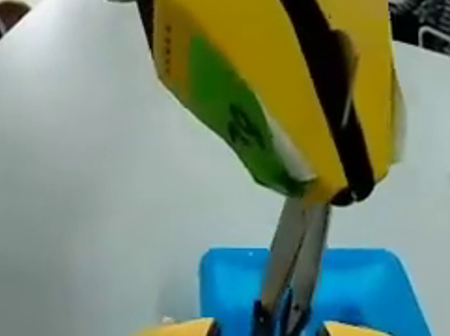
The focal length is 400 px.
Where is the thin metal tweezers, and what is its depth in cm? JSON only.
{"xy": [299, 239], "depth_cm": 8.9}
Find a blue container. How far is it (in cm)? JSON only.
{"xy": [353, 292], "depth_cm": 24.4}
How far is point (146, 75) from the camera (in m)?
0.439
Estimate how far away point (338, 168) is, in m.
0.062
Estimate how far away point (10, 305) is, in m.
0.186
